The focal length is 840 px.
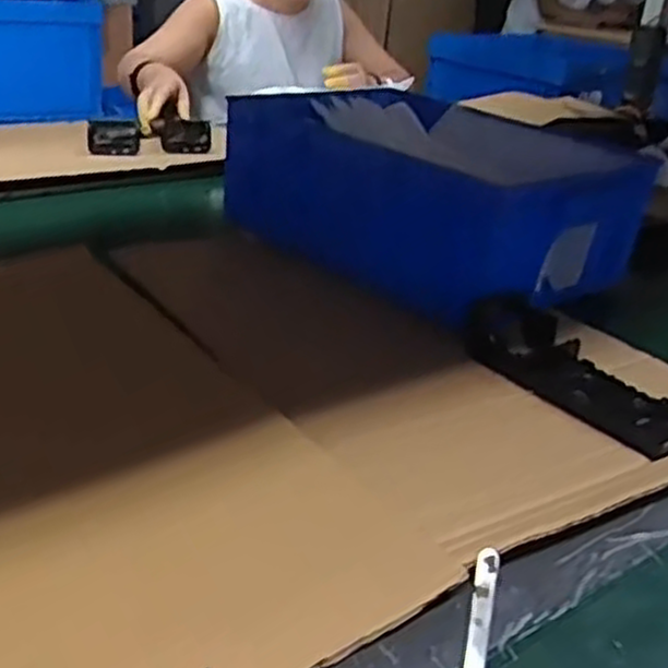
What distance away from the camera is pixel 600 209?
860 millimetres

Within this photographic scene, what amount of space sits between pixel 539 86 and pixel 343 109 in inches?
60.52

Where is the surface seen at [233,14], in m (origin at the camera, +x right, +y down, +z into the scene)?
(-0.212, -0.664, 1.764)

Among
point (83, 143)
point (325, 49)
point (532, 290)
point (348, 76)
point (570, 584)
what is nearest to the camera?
point (570, 584)

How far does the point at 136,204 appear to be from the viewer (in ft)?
3.755

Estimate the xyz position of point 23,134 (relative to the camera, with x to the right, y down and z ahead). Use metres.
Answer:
(-0.475, -0.305, 1.266)

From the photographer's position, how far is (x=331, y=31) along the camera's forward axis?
1847 mm

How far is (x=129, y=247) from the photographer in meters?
1.052

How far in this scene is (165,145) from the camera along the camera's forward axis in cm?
129.7

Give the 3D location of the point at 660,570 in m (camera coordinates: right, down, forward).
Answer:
(0.206, 0.150, 0.547)

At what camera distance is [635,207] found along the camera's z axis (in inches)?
36.66

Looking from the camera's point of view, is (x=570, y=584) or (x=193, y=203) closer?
(x=570, y=584)

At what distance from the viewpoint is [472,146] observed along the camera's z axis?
0.968m

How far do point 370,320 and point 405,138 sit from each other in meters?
0.227

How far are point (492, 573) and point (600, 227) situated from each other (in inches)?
24.30

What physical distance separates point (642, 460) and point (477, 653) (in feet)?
1.149

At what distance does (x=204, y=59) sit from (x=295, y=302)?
1.093 m

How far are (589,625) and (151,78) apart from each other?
1271 millimetres

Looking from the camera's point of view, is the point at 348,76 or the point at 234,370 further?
the point at 348,76

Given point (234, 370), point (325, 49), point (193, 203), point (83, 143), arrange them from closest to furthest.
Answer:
point (234, 370), point (193, 203), point (83, 143), point (325, 49)

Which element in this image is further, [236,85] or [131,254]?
[236,85]

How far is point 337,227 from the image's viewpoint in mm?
919

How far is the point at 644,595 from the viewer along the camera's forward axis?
0.525 meters
